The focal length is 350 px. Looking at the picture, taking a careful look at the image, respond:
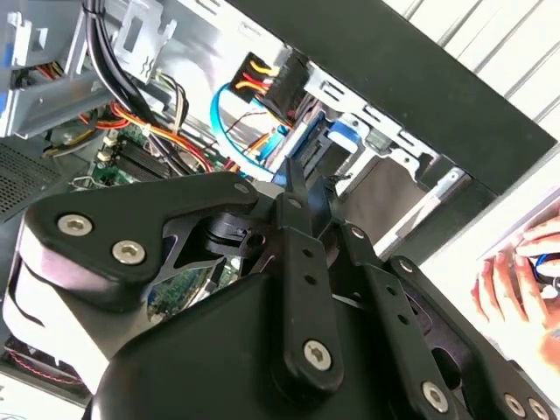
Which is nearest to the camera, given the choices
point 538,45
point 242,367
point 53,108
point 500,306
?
point 242,367

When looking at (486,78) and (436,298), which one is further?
(486,78)

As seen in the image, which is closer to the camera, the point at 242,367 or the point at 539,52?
the point at 242,367

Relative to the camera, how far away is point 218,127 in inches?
7.58

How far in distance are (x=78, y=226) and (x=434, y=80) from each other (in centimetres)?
15.5

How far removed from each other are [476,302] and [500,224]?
0.327ft

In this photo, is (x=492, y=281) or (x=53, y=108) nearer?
(x=53, y=108)

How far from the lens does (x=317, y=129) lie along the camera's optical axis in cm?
20.2

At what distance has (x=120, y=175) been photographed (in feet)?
1.263

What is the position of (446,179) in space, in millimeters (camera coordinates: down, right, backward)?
(-15, 91, -186)

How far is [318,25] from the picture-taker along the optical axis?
15.2 cm

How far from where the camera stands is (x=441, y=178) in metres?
0.185

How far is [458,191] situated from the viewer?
18.4cm

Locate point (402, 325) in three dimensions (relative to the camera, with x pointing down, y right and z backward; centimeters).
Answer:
(2.8, 2.9, -8.1)

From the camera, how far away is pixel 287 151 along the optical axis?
211 mm

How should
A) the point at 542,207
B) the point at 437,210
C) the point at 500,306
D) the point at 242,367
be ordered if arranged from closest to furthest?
the point at 242,367 → the point at 437,210 → the point at 542,207 → the point at 500,306

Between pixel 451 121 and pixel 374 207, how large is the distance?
0.145 m

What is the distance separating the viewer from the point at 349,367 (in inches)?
2.84

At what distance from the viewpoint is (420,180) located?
186 millimetres

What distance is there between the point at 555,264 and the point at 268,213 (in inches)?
14.95

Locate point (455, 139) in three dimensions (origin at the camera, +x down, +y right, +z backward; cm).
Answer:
(-3.4, 8.7, -16.9)

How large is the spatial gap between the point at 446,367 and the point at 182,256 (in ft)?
0.266

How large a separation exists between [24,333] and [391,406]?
0.085 metres
